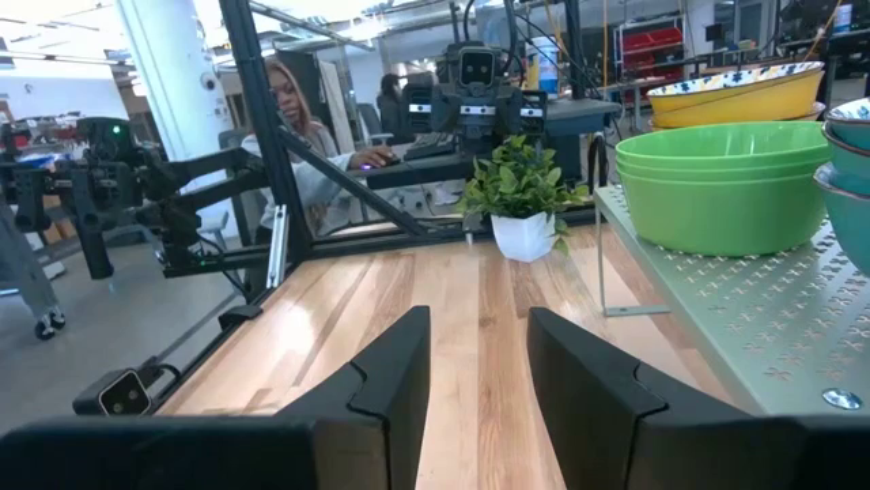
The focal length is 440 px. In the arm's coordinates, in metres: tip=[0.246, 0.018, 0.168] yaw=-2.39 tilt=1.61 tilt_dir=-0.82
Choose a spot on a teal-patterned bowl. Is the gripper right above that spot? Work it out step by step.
Teal-patterned bowl: at (847, 204)
Spot straight below the gripper: below the picture
Gap right in the picture ≈ 0.137 m
Gap up in the picture ≈ 0.058 m
Picture right, in the arm's axes = (cos(yaw), sin(yaw)) = (cos(-2.39), sin(-2.39)) = (-0.731, -0.683)
Picture up, in the arm's axes = (-sin(yaw), cos(yaw)) = (0.683, -0.731)
Move = gap right × picture right + gap up × picture up = 0.137 × (-0.731, -0.683) + 0.058 × (0.683, -0.731) = (-0.061, -0.136) m
New position = tip + move = (0.246, 0.018) + (-0.061, -0.136) = (0.185, -0.118) m
Length of the move = √((-0.061)² + (-0.136)²) = 0.149 m
Lined up (within 0.02 m)? 0.149 ≥ 0.02, so no
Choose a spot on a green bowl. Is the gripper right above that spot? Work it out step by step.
Green bowl: at (738, 218)
Spot straight below the gripper: below the picture
Gap right in the picture ≈ 0.143 m
Gap up in the picture ≈ 0.125 m
Picture right, in the arm's axes = (cos(yaw), sin(yaw)) = (cos(-2.39), sin(-2.39)) = (-0.731, -0.683)
Picture up, in the arm's axes = (-sin(yaw), cos(yaw)) = (0.683, -0.731)
Move = gap right × picture right + gap up × picture up = 0.143 × (-0.731, -0.683) + 0.125 × (0.683, -0.731) = (-0.019, -0.189) m
New position = tip + move = (0.246, 0.018) + (-0.019, -0.189) = (0.227, -0.171) m
Length of the move = √((-0.019)² + (-0.189)²) = 0.190 m
Lined up (within 0.02 m)? 0.190 ≥ 0.02, so no
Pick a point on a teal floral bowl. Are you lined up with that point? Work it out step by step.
Teal floral bowl: at (847, 117)
Spot straight below the gripper: below the picture
Gap right in the picture ≈ 0.141 m
Gap up in the picture ≈ 0.068 m
Picture right, in the arm's axes = (cos(yaw), sin(yaw)) = (cos(-2.39), sin(-2.39)) = (-0.731, -0.683)
Picture up, in the arm's axes = (-sin(yaw), cos(yaw)) = (0.683, -0.731)
Move = gap right × picture right + gap up × picture up = 0.141 × (-0.731, -0.683) + 0.068 × (0.683, -0.731) = (-0.057, -0.146) m
New position = tip + move = (0.246, 0.018) + (-0.057, -0.146) = (0.189, -0.128) m
Length of the move = √((-0.057)² + (-0.146)²) = 0.157 m
Lined up (within 0.02 m)? 0.157 ≥ 0.02, so no
